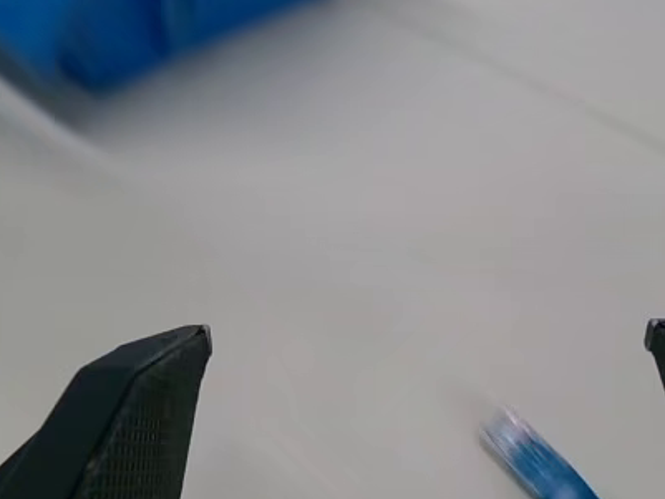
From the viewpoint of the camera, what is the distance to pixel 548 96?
30.2 centimetres

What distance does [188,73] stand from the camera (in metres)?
0.272

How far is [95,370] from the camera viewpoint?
0.078m

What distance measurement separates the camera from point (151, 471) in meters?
0.076

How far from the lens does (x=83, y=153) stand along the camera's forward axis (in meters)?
0.235

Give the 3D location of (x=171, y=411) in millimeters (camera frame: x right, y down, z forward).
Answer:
(-21, 21, 85)

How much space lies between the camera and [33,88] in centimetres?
25.4

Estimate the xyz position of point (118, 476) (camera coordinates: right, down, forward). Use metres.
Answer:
(-0.022, 0.023, 0.067)

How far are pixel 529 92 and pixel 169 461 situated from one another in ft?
0.874

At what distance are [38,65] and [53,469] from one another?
18.5 centimetres

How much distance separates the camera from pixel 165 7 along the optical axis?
239mm

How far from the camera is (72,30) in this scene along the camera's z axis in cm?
22.4

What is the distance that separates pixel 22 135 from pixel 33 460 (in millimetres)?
201

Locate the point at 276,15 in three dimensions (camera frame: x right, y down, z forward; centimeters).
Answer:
(-2.6, -10.8, 30.9)

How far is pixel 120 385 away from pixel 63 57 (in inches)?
7.83

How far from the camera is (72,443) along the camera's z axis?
0.066 meters
